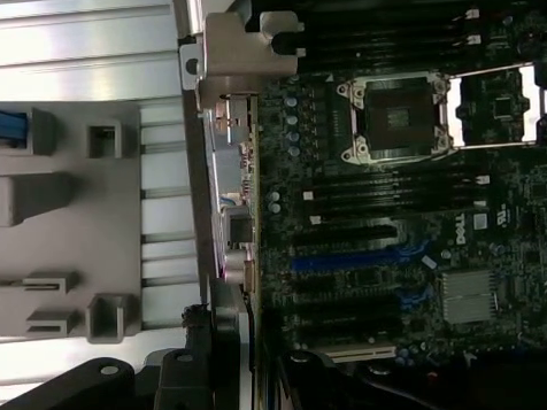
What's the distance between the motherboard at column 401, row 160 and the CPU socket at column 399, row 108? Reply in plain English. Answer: It comes to 4.4 centimetres.
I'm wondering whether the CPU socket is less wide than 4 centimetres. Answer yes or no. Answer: No
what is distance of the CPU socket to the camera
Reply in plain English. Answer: About 37.9 centimetres from the camera.
